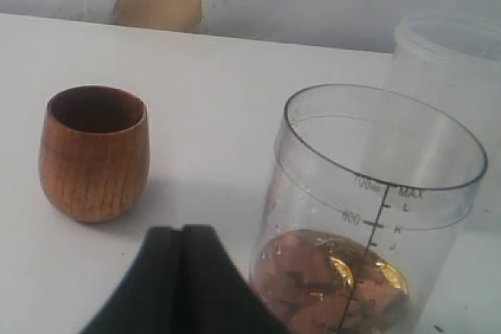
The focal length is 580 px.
**Question:** Putting the measuring cup at (355,241) and the wooden cup at (95,137) in a lunchbox without changing their sideways order in the image, on which side does the wooden cup at (95,137) end up: right or left?
**Answer:** left

**Question:** After rotating the image 180 degrees, would the wooden cup at (95,137) be shown higher than the measuring cup at (355,241)?
**Answer:** no

**Question:** Which side of the measuring cup at (355,241) is the inner side, facing the wooden cup at (95,137), in the image, right or left?
**Answer:** left

